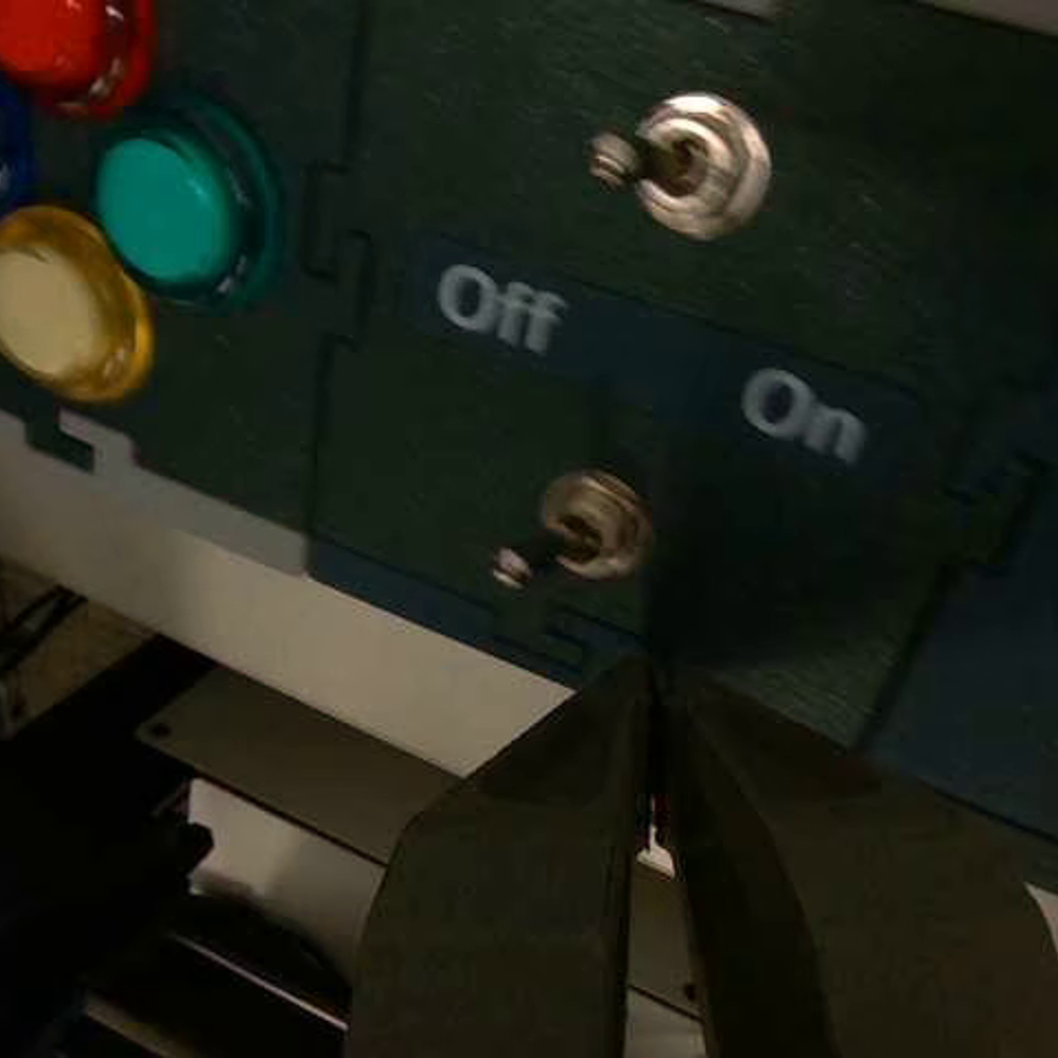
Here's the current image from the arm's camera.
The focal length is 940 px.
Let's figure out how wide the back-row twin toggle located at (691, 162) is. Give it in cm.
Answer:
About 1.9 cm
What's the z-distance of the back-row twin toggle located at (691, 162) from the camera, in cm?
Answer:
About 11.8 cm
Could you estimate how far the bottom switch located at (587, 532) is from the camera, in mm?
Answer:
About 145 mm
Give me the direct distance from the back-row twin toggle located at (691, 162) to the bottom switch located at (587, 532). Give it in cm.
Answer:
About 5.6 cm
